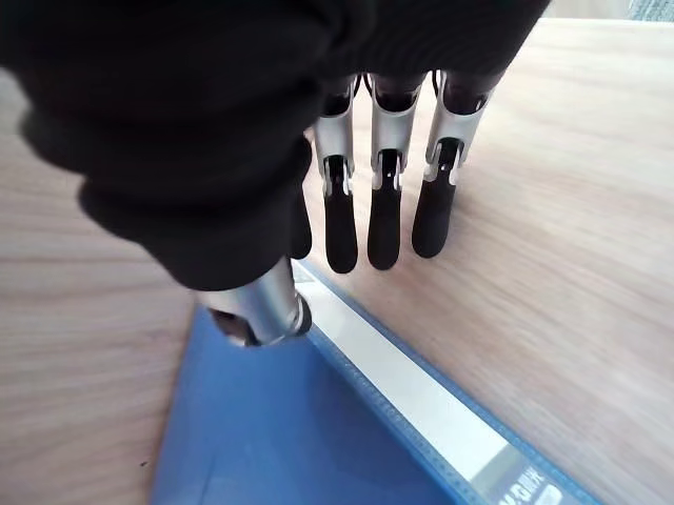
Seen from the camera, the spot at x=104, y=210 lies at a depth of six centimetres.
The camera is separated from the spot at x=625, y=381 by ten centimetres.
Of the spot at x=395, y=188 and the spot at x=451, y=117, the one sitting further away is the spot at x=395, y=188.
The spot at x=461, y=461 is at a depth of eleven centimetres.
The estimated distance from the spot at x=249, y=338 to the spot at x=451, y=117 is ten centimetres.
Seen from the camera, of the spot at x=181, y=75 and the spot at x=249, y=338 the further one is the spot at x=249, y=338.
